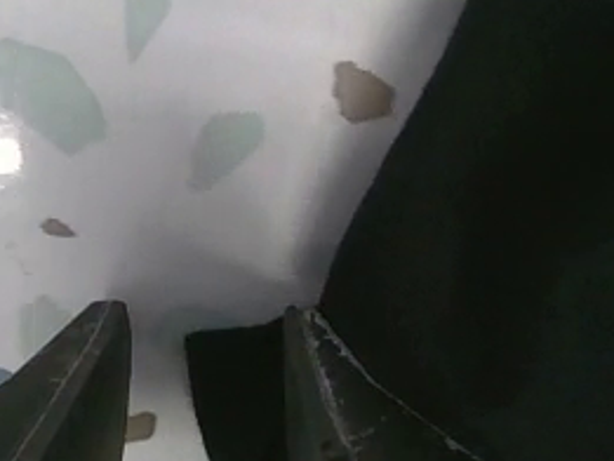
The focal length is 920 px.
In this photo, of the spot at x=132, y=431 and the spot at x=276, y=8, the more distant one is the spot at x=132, y=431.
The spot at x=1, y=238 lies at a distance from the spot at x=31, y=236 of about 0.5 cm.
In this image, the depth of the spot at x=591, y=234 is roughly 14.6 cm.
